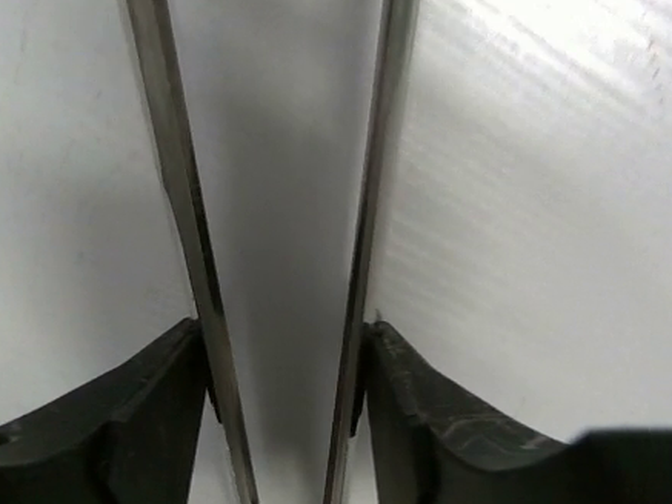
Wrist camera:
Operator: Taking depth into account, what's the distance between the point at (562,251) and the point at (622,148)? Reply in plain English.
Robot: 2.6 centimeters
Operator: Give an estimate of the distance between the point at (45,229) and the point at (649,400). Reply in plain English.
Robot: About 15.7 centimeters.
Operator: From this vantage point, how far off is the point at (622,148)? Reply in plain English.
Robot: About 13.1 centimeters.
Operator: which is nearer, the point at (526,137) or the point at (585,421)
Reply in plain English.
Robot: That would be the point at (526,137).
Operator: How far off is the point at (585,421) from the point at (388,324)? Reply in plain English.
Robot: Estimated: 6.3 centimeters.
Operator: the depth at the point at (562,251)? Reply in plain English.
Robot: The depth is 14.1 centimeters.
